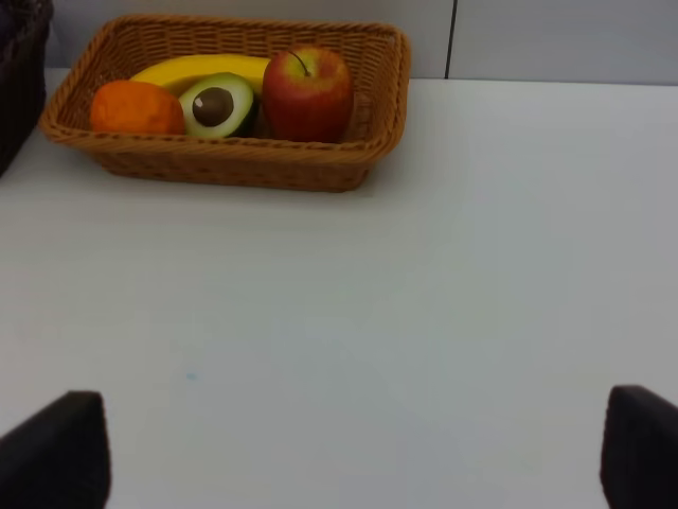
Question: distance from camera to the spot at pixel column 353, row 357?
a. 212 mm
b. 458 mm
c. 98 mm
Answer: b. 458 mm

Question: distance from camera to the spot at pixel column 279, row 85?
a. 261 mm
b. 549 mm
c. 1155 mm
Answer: b. 549 mm

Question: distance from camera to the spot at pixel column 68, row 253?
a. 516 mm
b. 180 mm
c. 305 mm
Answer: a. 516 mm

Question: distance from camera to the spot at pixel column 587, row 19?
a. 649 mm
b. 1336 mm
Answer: a. 649 mm

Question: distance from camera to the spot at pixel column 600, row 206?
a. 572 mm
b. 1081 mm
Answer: a. 572 mm

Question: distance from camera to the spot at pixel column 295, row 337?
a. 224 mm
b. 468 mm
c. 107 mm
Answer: b. 468 mm

